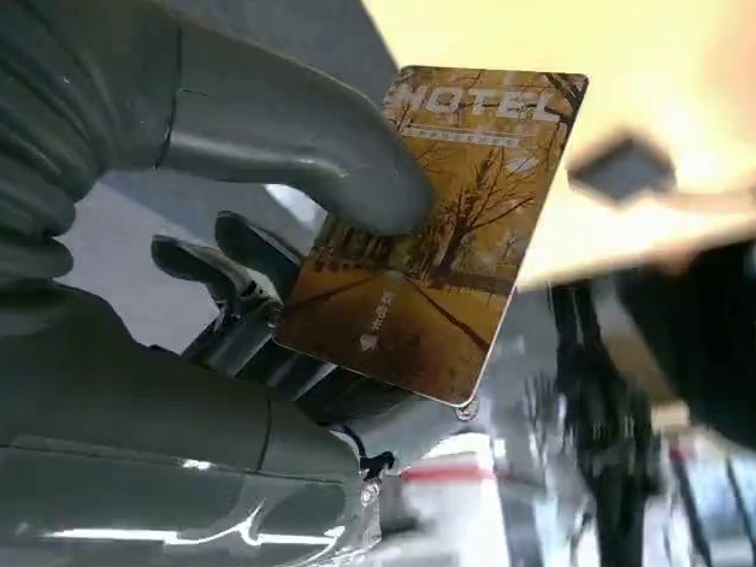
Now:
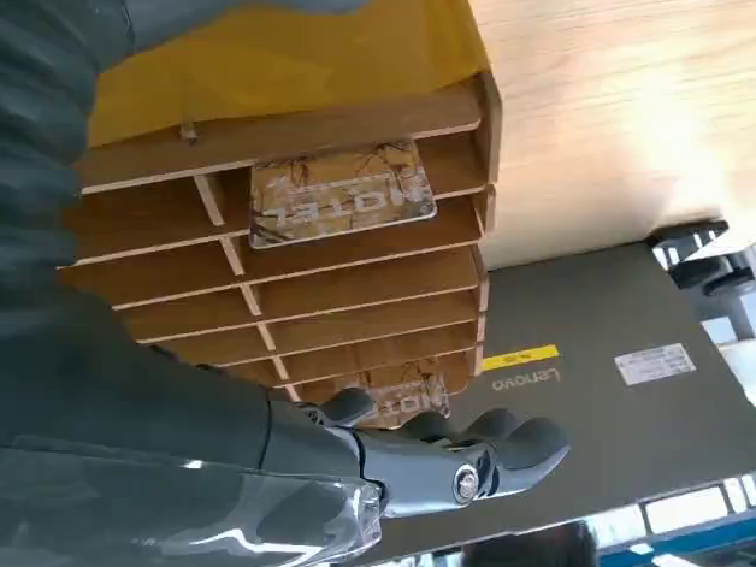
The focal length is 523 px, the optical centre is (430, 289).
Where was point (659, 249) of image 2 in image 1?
out of view
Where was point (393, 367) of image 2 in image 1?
out of view
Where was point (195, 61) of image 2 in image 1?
out of view
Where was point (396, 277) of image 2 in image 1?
out of view
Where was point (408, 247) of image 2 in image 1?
out of view
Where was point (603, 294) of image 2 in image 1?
out of view
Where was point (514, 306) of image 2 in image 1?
out of view
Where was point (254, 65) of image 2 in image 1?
out of view
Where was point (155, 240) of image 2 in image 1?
out of view
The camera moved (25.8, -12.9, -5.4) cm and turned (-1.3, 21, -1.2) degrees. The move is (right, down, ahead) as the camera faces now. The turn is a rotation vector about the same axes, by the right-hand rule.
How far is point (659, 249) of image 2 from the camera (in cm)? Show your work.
In image 1: out of view, so can't triangulate
Estimated depth: about 56.8 cm
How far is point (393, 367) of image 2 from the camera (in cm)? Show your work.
In image 1: out of view, so can't triangulate
Estimated depth: about 27.6 cm
